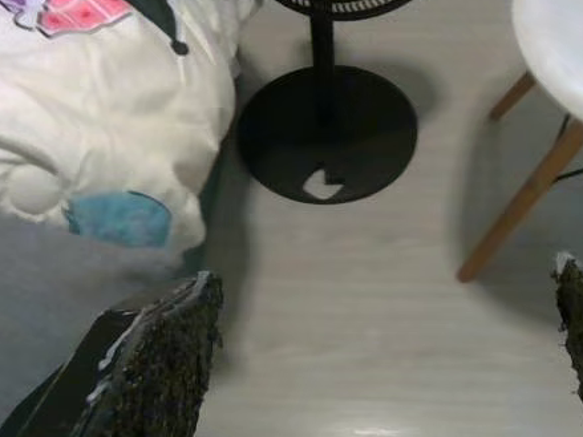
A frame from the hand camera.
camera to pixel (97, 87) longer than camera to pixel (343, 175)?
no
Does pixel (194, 303) appear closer to the camera than pixel (110, 209) in this picture?
yes
Pick the nearer of pixel (190, 338) and pixel (344, 126).
pixel (190, 338)
How far off is pixel (397, 132) from whoever took this picture? I need it in mm.
979
Distance of pixel (344, 126) relative to pixel (190, 338)? I need it in mm.
924
How far off is pixel (397, 132) from pixel (343, 175)? I need it in mm.
139
